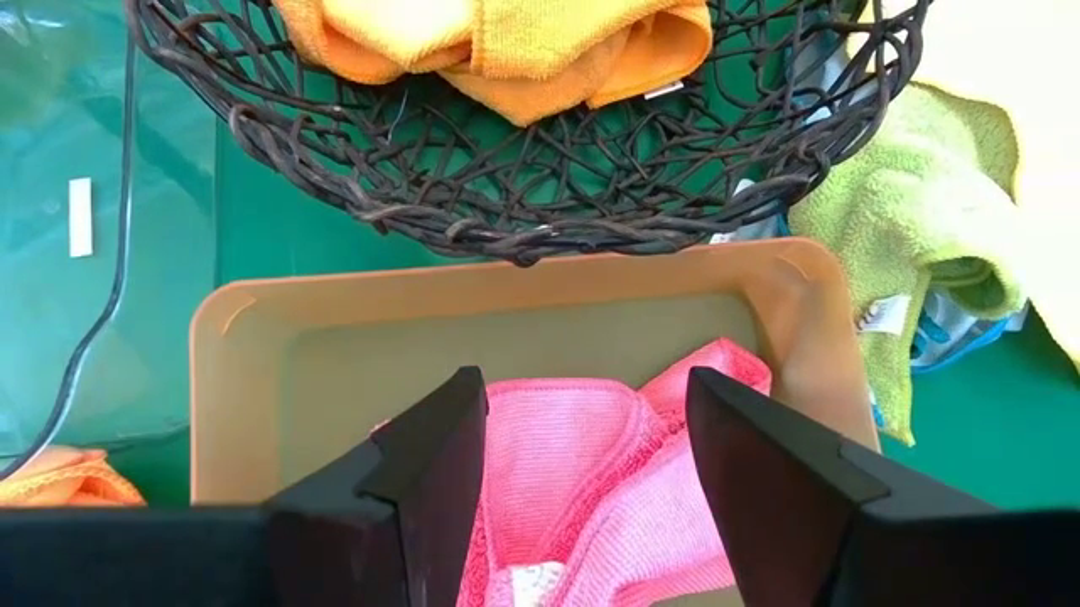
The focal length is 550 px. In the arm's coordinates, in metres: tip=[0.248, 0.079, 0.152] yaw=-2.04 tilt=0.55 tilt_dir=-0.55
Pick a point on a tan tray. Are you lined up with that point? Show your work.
Tan tray: pixel (508, 312)
Where the gripper would land: (547, 403)
Offset right in the image ~ -0.018 m
Offset up in the image ~ 0.045 m
Image right, in the arm's axes = (cos(yaw), sin(yaw)) = (cos(-2.04), sin(-2.04)) = (-0.452, -0.892)
Image up, in the arm's axes = (-sin(yaw), cos(yaw)) = (0.892, -0.452)
Move = offset right * image right + offset up * image up = -0.018 * (-0.452, -0.892) + 0.045 * (0.892, -0.452) = (0.048, -0.004) m
New position = tip + move = (0.248, 0.079) + (0.048, -0.004) = (0.296, 0.075) m
Distance to move = sqrt(0.048**2 + (-0.004)**2) = 0.048 m
Lined up (within 0.02 m)? 0.048 >= 0.02, so no
